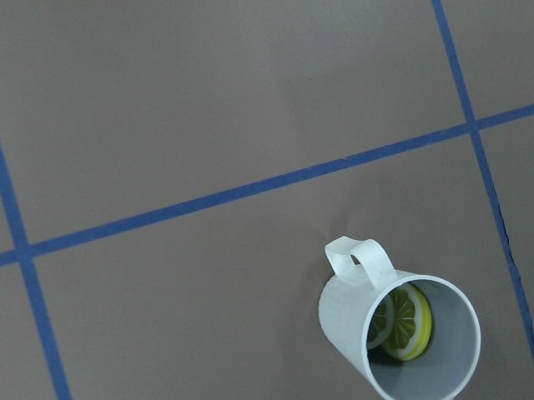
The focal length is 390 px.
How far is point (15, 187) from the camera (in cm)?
29.5
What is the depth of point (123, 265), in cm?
30.7
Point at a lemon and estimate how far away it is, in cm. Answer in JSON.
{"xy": [406, 342], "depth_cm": 29.9}
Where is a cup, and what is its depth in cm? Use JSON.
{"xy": [353, 293], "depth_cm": 27.5}
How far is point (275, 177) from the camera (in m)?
0.332
